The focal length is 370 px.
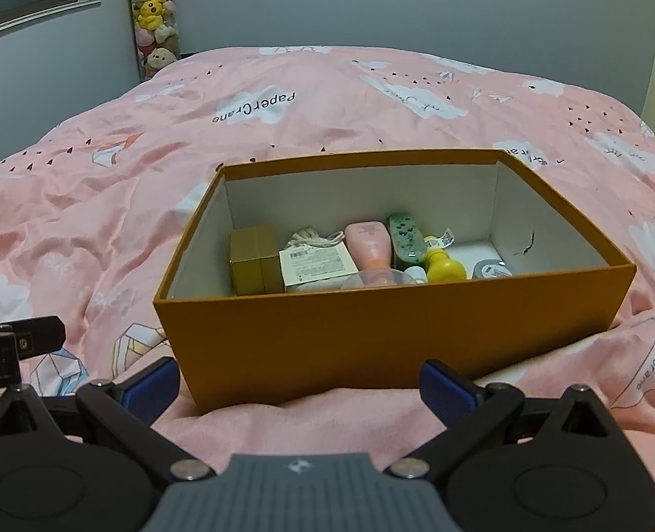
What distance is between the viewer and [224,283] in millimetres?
315

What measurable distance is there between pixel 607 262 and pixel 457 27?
206.6cm

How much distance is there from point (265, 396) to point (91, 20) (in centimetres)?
212.3

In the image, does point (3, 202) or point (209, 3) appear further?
point (209, 3)

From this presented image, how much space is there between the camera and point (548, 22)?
60.33 inches

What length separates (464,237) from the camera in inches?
16.04

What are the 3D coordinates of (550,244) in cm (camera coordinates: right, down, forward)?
(19.6, -2.0, 28.5)

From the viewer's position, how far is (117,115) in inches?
26.40

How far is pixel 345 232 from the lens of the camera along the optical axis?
0.382m

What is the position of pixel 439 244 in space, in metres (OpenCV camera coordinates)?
(0.115, -0.023, 0.372)

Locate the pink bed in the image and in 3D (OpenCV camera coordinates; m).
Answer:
[58, 216], at (-0.330, -0.063, 0.371)

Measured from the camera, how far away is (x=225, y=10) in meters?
1.750

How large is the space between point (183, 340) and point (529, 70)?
2.360m

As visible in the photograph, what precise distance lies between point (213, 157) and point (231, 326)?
0.339 meters

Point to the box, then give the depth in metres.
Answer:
(387, 336), 0.190 metres

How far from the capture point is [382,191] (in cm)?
37.3

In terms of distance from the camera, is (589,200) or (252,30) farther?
(252,30)

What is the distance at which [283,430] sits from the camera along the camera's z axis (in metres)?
0.180

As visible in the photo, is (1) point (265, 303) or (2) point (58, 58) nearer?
(1) point (265, 303)
